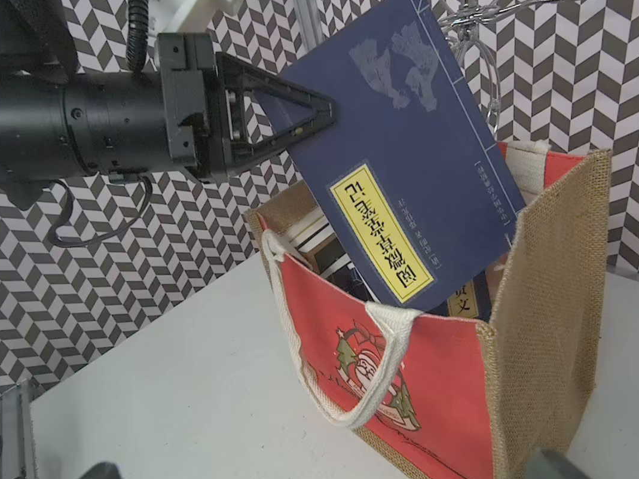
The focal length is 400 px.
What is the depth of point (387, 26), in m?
0.275
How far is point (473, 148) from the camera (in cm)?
29.1
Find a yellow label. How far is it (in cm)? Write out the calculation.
Position in the image: (358, 195)
Endpoints: (347, 176), (416, 293)
Size in pixels = sqrt((416 - 347)**2 + (293 - 176)**2) = 136 px
Actual size ~ 9.3 cm
Distance = focal length * actual size / size in pixels = 400 * 9.3 / 136 = 27.4 cm
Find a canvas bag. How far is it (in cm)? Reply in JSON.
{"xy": [486, 394], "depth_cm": 22.9}
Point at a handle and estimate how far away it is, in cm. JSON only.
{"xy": [394, 320], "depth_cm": 22.7}
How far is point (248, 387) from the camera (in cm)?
53.0
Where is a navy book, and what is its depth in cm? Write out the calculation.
Position in the image: (406, 173)
Endpoints: (335, 35), (473, 276)
Size in pixels = sqrt((473 - 335)**2 + (276 - 35)**2) = 278 px
Actual size ~ 18.7 cm
Distance = focal length * actual size / size in pixels = 400 * 18.7 / 278 = 26.9 cm
